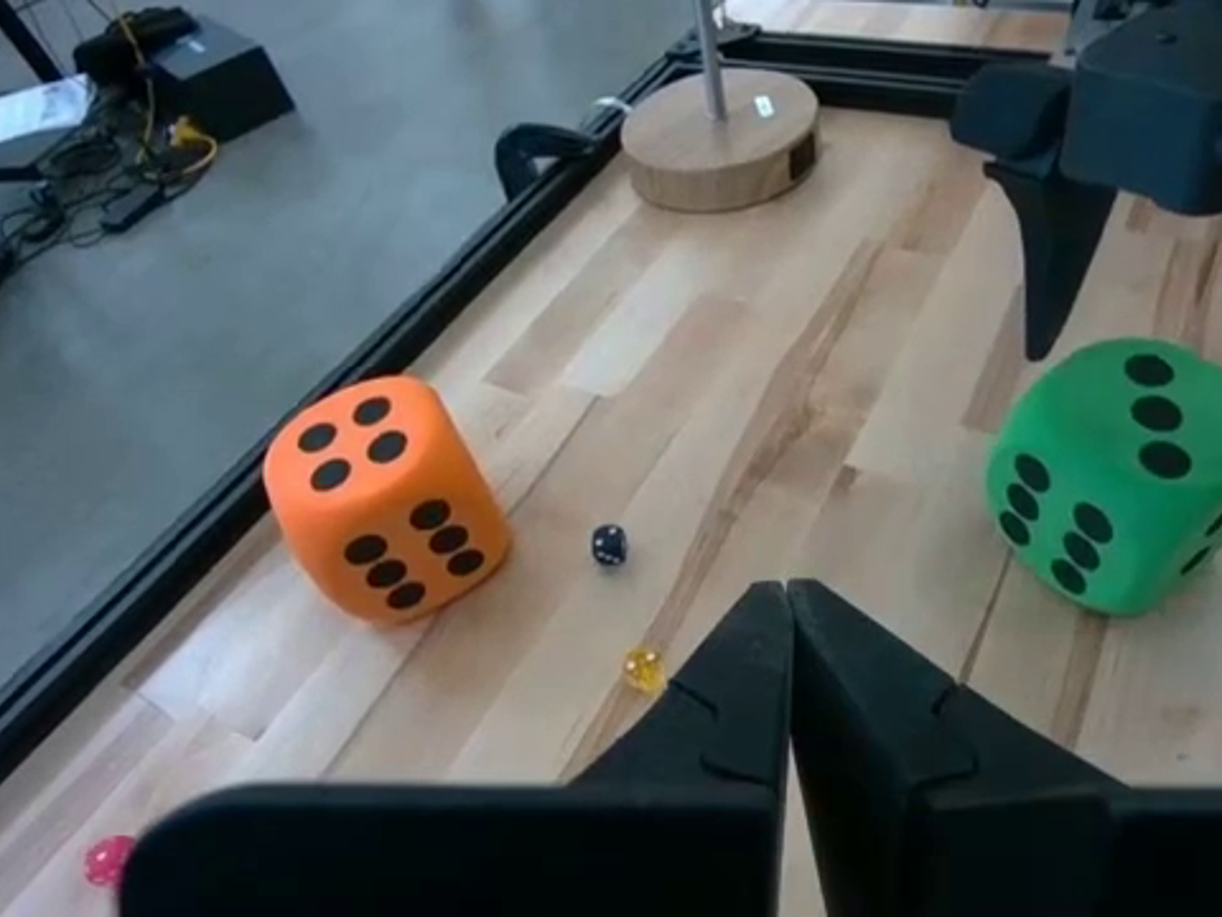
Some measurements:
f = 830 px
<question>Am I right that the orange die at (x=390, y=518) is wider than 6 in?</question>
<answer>No</answer>
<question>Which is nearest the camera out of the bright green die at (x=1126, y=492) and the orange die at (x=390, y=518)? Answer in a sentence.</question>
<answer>The bright green die is nearer the lens.</answer>
